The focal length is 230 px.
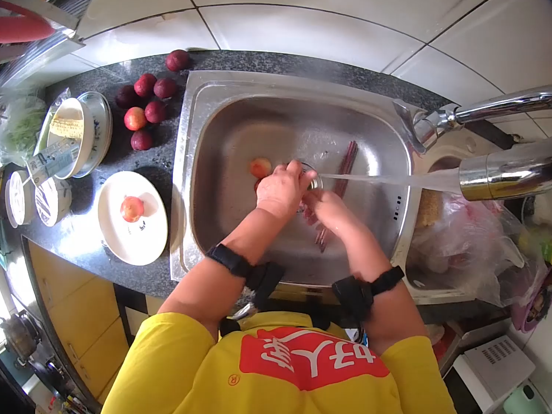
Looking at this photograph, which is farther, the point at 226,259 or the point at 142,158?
the point at 142,158

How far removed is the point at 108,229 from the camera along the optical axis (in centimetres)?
37.8

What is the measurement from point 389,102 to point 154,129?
42.2cm

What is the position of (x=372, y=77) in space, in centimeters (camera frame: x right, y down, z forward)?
(17.1, -22.8, 32.8)

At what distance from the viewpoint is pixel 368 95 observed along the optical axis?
1.105ft

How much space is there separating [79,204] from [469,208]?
2.950ft

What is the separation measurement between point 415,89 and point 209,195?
0.465 metres

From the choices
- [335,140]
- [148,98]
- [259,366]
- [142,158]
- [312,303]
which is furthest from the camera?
[335,140]

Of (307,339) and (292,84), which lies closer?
(307,339)

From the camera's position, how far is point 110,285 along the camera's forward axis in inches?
42.01

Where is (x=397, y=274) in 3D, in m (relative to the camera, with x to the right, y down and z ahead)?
(0.186, 0.103, 0.301)

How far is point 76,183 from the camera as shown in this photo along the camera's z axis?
15.28 inches

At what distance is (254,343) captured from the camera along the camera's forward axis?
22.1 cm

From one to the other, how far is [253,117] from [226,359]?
0.447 m

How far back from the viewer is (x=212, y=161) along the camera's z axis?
0.441 m

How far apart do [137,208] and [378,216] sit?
0.484 meters

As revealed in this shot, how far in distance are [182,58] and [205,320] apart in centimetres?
42.0

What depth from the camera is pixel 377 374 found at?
180mm

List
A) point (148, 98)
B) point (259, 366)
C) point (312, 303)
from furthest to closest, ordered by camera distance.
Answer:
point (312, 303) > point (148, 98) > point (259, 366)

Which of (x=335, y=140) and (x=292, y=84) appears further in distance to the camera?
(x=335, y=140)

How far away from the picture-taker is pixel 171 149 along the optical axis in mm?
362

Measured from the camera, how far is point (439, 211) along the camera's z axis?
1.382 feet

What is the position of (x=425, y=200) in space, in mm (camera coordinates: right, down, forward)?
(308, -15, 397)
